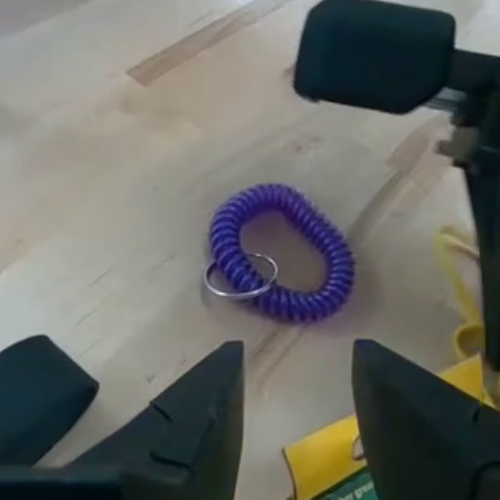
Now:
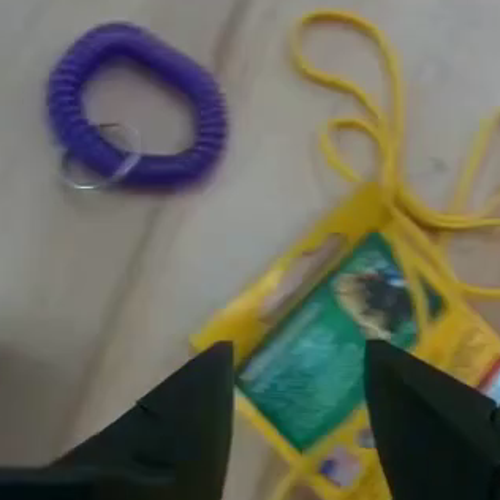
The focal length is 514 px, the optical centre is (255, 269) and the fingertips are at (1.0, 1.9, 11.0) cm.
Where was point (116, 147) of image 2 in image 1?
[255, 271]
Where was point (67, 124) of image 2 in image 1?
[220, 243]
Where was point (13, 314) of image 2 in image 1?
[126, 377]
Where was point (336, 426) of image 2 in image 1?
out of view
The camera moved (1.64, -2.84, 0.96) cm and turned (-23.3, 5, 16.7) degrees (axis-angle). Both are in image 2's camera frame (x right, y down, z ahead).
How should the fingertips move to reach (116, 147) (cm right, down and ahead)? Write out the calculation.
Match in image 1: (255, 271)
Lens distortion: small
Without the rotation = (255, 271) rotated by (23.3, -5, -16.7) degrees = (176, 60)
Parallax in y = 60 - 147 = -87 px
Pixels from centre = 60 - 269 = -209 px
Depth = (focal length × move down - pixels from centre × move ahead) / parallax = (514 × (-2.84) - (-209) × 0.96) / (-87) = (-1459.76 - (-200.64)) / (-87) = -1259.12 / (-87) = 14.5 cm
Right of the camera = (x - centre x) × depth / focal length = (116 - 255) × 14.5 / 514 = -3.9 cm
Down from the camera = (y - centre y) × depth / focal length = (147 - 269) × 14.5 / 514 = -3.4 cm
From the fingertips = (right, down, depth) - fingertips = (-3.9, -3.4, 14.5) - (1.0, 1.9, 11.0) = (-4.9, -5.3, 3.5) cm
If I closed now, would that point be between the fingertips? no
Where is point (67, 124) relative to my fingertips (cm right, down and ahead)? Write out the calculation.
Match in image 1: (220, 243)
Lens distortion: small
Without the rotation = (220, 243) rotated by (23.3, -5, -16.7) degrees = (129, 38)
Parallax in y = 38 - 124 = -86 px
Pixels from centre = 38 - 269 = -231 px
Depth = (focal length × move down - pixels from centre × move ahead) / parallax = (514 × (-2.84) - (-231) × 0.96) / (-86) = (-1459.76 - (-221.76)) / (-86) = -1238 / (-86) = 14.4 cm
Right of the camera = (x - centre x) × depth / focal length = (67 - 255) × 14.4 / 514 = -5.3 cm
Down from the camera = (y - centre y) × depth / focal length = (124 - 269) × 14.4 / 514 = -4.1 cm
From the fingertips = (right, down, depth) - fingertips = (-5.3, -4.1, 14.4) - (1.0, 1.9, 11.0) = (-6.3, -6.0, 3.4) cm
If I closed now, would that point be between the fingertips? no
